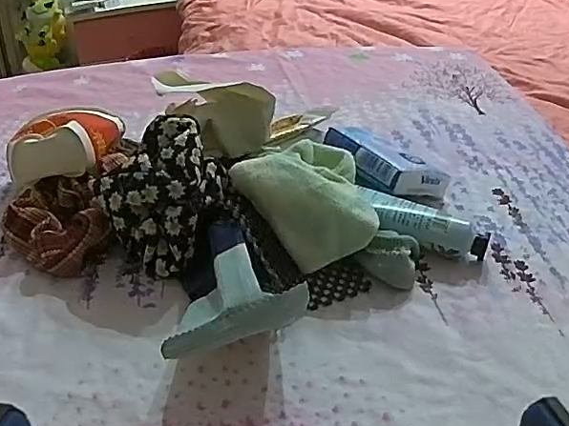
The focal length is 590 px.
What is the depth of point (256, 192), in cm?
30.1
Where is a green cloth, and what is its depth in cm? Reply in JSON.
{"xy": [306, 190], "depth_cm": 29.5}
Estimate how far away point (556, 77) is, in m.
1.262
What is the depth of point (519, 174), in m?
0.391
